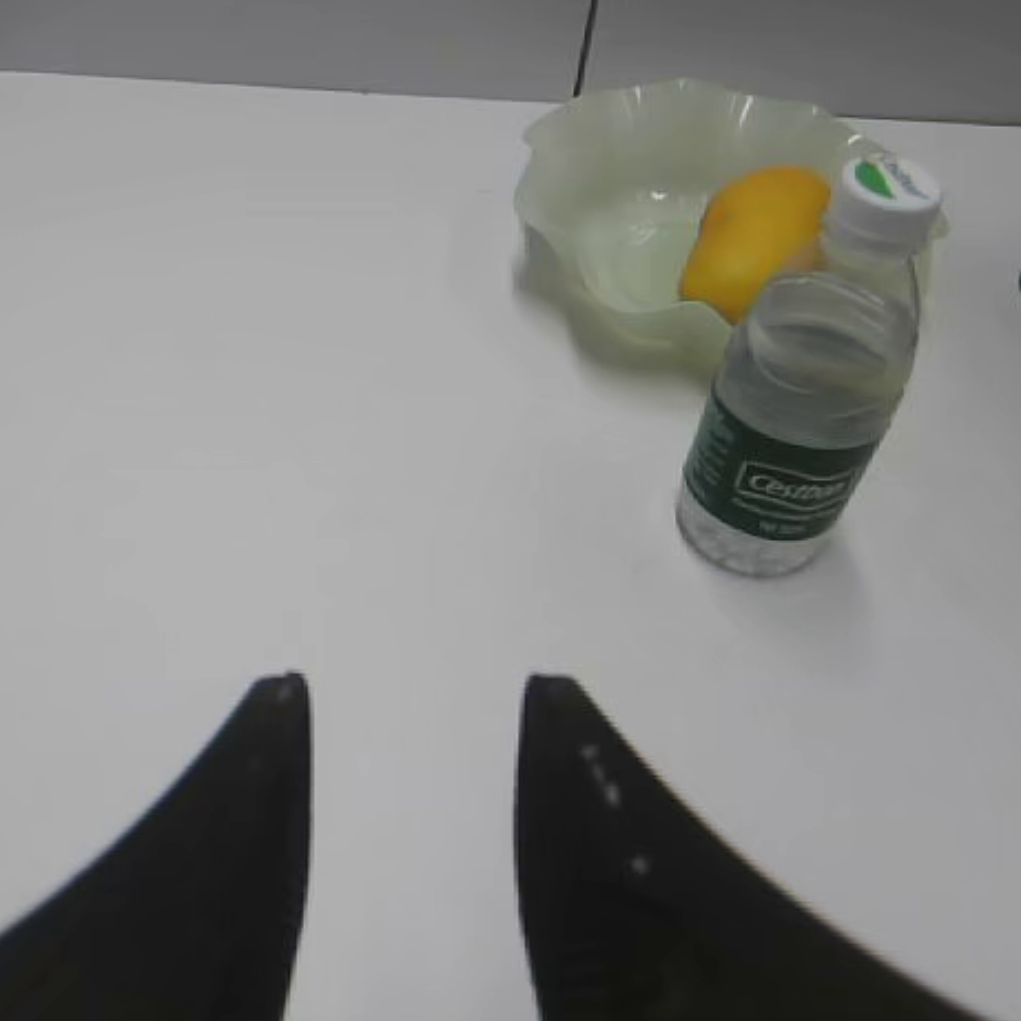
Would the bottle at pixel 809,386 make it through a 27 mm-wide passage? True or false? false
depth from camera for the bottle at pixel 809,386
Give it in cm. 37.1 cm
